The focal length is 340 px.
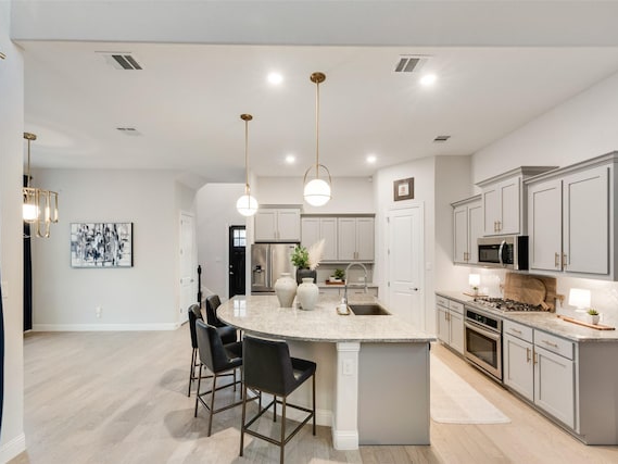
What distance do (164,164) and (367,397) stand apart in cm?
501

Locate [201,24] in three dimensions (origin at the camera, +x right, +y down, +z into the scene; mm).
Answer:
(-757, -1460, 2399)

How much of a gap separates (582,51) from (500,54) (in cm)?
59

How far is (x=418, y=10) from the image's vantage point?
7.95ft

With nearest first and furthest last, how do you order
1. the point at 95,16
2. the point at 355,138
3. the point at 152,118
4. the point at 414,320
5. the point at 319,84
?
1. the point at 95,16
2. the point at 319,84
3. the point at 152,118
4. the point at 355,138
5. the point at 414,320

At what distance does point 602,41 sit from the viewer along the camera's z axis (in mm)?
2425

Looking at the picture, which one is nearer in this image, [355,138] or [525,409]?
[525,409]

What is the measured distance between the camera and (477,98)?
3.25 meters

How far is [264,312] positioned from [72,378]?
254 centimetres

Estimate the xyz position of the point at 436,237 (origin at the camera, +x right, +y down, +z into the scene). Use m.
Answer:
(1.96, 0.08, 5.22)

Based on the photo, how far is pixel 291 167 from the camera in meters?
6.05

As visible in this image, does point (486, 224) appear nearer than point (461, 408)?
No

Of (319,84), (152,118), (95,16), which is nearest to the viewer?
(95,16)

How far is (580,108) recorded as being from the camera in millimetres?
3171

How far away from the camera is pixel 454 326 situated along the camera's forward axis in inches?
178

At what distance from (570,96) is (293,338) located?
3.41 metres

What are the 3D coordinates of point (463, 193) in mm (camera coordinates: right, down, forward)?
(2404, -592, 5278)

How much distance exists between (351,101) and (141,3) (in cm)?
187

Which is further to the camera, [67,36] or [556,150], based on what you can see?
[556,150]

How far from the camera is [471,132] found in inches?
166

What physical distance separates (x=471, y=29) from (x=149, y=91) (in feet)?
8.94

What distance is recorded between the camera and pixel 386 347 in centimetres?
253

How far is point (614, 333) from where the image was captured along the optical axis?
2.62m
